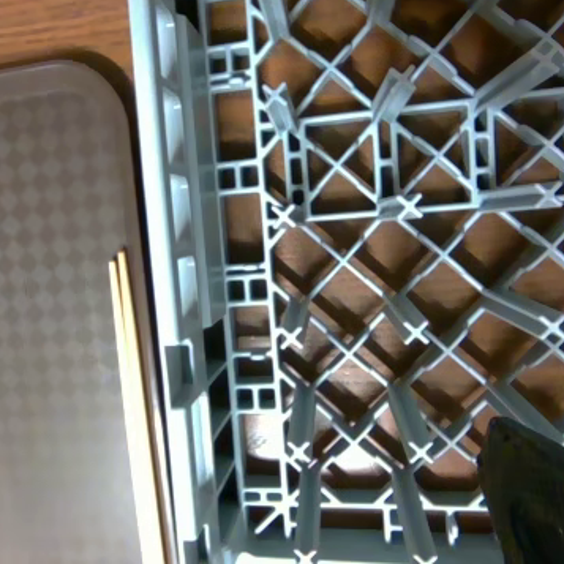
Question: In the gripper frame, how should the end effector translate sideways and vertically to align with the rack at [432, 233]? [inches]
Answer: 4.7 in right / 1.0 in down.

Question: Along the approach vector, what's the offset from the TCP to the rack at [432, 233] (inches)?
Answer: About 8.0 in.

